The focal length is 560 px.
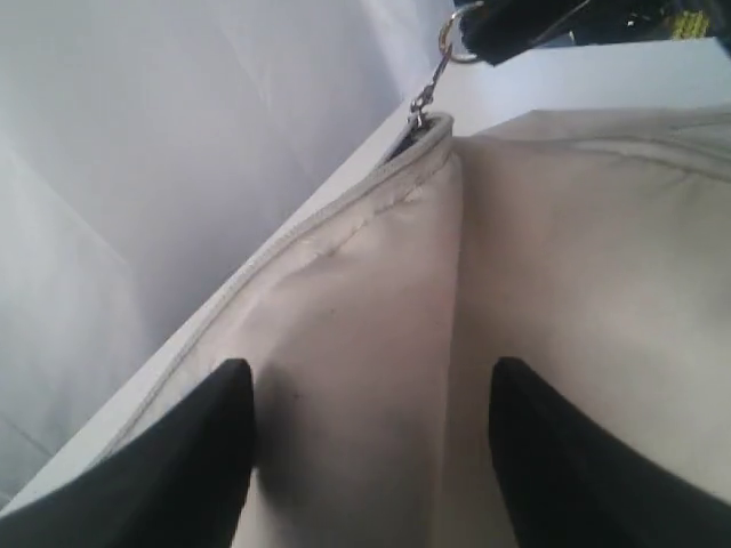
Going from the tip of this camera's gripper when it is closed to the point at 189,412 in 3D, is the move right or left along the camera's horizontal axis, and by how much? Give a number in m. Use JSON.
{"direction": "left", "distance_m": 0.030}

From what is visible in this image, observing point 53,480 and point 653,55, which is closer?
point 53,480

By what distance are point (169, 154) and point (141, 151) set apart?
2.7 centimetres

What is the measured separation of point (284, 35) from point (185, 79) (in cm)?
12.8

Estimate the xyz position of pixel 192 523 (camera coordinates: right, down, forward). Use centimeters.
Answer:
(-2.5, 4.1, 8.5)

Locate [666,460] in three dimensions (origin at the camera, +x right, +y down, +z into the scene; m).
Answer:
(0.094, 0.066, 0.177)

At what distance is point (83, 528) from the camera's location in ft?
0.204

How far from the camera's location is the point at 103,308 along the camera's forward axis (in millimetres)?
520

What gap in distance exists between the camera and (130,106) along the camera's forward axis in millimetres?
487

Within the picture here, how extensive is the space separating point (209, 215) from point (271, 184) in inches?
3.24

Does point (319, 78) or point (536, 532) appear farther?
point (319, 78)

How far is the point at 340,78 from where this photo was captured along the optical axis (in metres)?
0.667

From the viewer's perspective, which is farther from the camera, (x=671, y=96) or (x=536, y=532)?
(x=671, y=96)

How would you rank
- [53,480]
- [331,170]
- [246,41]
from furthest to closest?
[331,170] > [246,41] > [53,480]

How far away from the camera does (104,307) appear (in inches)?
20.49

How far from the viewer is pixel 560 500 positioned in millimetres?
84

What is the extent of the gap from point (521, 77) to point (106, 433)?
56.8 centimetres

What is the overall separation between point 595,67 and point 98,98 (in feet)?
1.626

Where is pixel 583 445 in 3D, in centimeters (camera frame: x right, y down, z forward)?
(3.2, 2.8, 8.2)

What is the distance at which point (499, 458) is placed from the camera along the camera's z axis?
0.114 meters

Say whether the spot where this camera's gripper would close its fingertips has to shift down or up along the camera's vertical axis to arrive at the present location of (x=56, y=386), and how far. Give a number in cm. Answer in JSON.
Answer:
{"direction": "down", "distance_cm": 9.1}

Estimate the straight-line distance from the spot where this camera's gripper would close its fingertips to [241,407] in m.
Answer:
0.027

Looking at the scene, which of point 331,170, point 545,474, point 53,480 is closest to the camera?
point 545,474

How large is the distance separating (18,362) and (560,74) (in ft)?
1.995

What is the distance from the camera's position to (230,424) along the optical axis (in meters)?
0.102

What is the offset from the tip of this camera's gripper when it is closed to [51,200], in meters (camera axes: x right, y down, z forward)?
(-0.256, -0.072, 0.345)

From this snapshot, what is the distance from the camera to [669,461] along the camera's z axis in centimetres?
17.6
